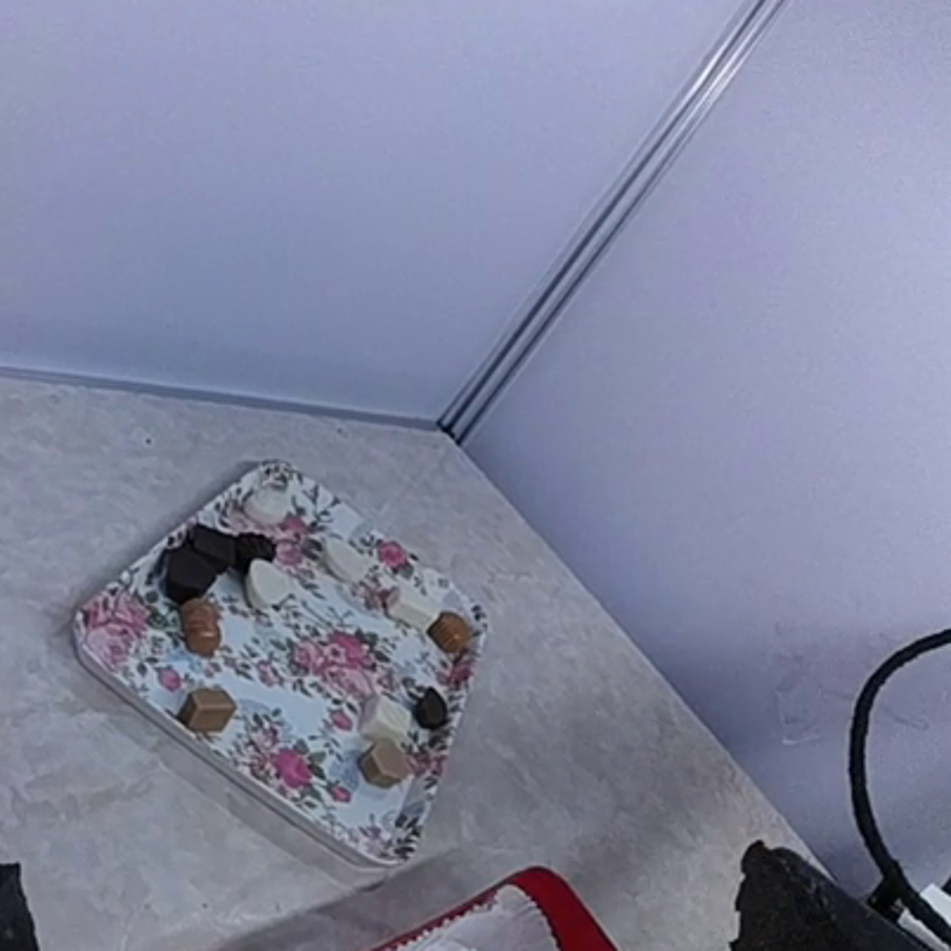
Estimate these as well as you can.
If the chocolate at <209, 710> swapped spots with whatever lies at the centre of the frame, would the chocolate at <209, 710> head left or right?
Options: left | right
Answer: right
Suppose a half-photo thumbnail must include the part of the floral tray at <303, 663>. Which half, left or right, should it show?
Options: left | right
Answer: left
